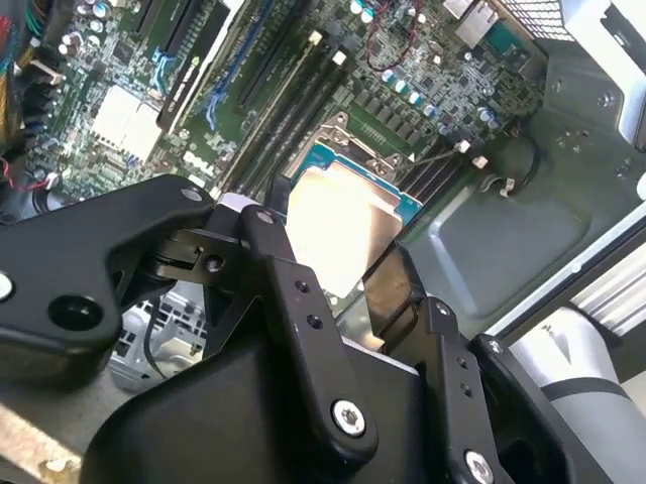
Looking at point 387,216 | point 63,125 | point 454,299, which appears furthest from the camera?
point 63,125

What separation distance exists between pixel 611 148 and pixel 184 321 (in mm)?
374

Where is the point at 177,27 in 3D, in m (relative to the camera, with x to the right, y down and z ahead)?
(-0.099, -0.146, 0.270)

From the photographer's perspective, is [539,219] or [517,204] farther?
[517,204]

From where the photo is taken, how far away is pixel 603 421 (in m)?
0.337

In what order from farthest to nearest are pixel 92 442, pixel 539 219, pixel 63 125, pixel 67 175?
pixel 67 175, pixel 63 125, pixel 539 219, pixel 92 442

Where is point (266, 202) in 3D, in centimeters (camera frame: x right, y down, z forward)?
(-1.8, -1.3, 13.0)

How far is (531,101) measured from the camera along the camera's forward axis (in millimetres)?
303

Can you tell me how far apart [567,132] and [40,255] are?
0.938 ft

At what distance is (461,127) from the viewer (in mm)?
309

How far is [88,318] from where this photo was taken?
6.3 centimetres

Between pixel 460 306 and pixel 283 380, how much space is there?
0.224 m

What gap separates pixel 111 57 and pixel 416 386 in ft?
1.015

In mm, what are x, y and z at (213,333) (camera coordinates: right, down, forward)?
(-27, 23, 100)

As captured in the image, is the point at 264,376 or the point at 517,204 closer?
the point at 264,376

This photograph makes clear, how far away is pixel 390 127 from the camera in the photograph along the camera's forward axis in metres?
0.305

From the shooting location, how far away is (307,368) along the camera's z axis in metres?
0.067

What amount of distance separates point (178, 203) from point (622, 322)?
51.7cm

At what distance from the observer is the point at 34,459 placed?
0.052 m

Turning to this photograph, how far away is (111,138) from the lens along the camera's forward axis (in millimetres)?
307

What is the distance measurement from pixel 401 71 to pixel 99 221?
0.265 metres

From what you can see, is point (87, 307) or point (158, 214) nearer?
point (87, 307)

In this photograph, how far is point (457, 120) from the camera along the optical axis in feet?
1.012
